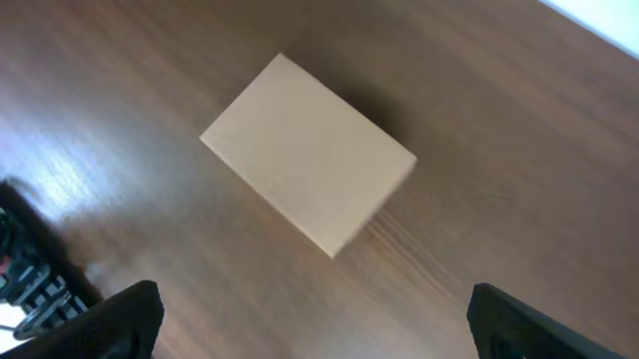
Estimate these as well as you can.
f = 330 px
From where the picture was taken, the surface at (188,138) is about 478 mm away.
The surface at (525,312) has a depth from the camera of 73 mm.
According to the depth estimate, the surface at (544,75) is 447 mm from the camera.
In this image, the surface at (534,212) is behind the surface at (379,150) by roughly 69 mm.
